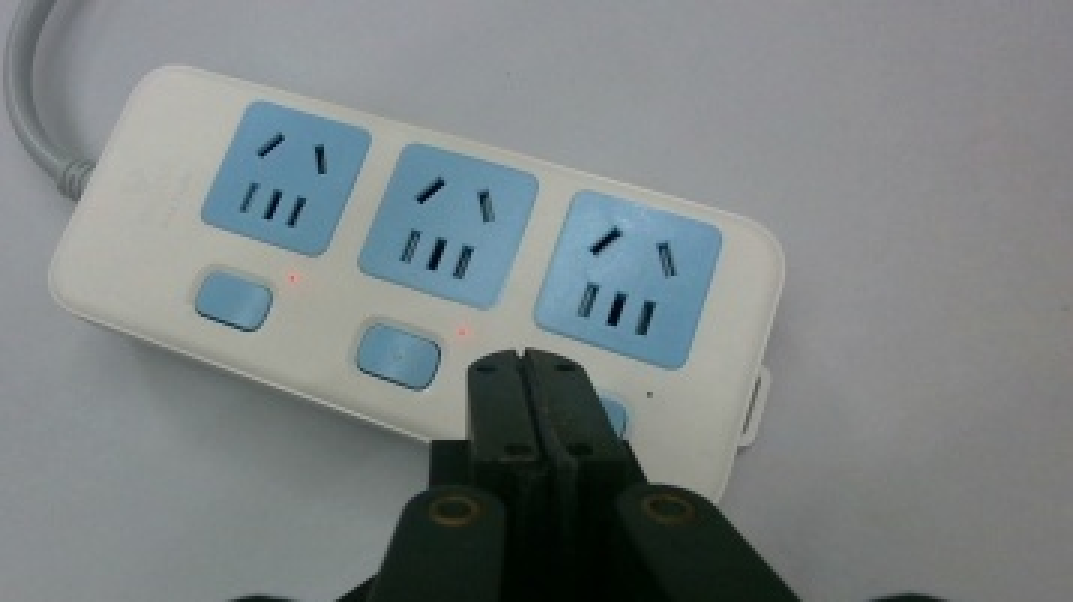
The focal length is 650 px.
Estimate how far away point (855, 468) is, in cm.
15.9
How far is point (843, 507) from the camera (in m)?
0.157
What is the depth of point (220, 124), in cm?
16.3
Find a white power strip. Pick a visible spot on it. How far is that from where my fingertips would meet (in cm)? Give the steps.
Where the fingertips would meet: pixel (523, 403), depth ≈ 11.4 cm
White power strip: pixel (334, 247), depth ≈ 15.2 cm
Ahead = object depth - fingertip depth = 15.2 - 11.4 = 3.8 cm
Right of the fingertips ≈ -4.1 cm
Down from the fingertips ≈ -3.4 cm
Distance = √(ahead² + right² + down²) = √(3.8² + (-4.1)² + (-3.4)²) = 6.5 cm
